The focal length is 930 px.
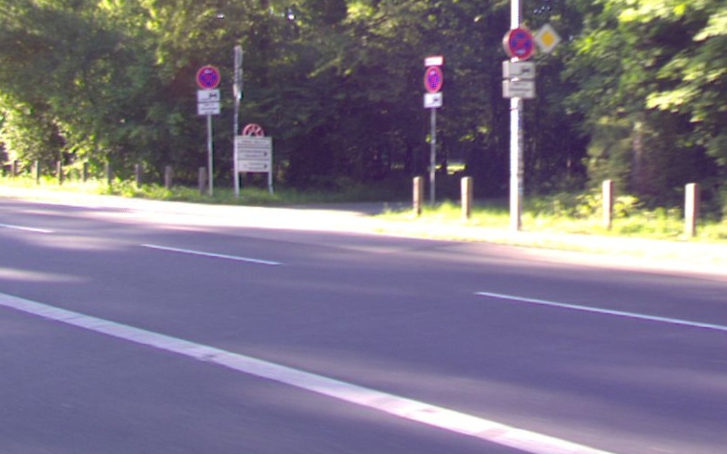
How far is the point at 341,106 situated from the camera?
26.7 meters

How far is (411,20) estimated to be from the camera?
2813 centimetres

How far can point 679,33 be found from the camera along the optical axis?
17168 millimetres

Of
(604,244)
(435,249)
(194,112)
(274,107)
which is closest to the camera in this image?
(435,249)

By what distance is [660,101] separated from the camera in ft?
53.1

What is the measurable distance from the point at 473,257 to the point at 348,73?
14.4m

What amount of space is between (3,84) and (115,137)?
5.31 metres

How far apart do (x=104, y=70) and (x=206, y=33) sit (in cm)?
472

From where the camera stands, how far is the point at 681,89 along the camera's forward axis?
1661 cm

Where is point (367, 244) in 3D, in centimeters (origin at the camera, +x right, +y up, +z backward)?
(7, -22, -1281)

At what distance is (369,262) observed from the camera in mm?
11155

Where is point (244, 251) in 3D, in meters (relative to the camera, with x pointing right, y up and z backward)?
(-1.49, -0.29, -12.40)

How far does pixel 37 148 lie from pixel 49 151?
48cm

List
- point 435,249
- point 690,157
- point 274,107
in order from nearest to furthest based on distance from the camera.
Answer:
point 435,249, point 690,157, point 274,107

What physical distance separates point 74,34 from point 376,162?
11.3 m

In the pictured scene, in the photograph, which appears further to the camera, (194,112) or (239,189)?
(239,189)

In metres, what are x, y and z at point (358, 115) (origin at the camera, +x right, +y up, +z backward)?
(-0.11, 3.19, -27.39)

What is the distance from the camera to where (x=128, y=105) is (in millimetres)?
30934

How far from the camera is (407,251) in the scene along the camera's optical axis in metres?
12.2

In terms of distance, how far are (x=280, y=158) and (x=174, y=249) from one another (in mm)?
14998

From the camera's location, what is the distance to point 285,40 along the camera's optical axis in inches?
1172

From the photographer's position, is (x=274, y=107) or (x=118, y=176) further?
(x=118, y=176)

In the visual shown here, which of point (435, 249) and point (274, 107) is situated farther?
point (274, 107)
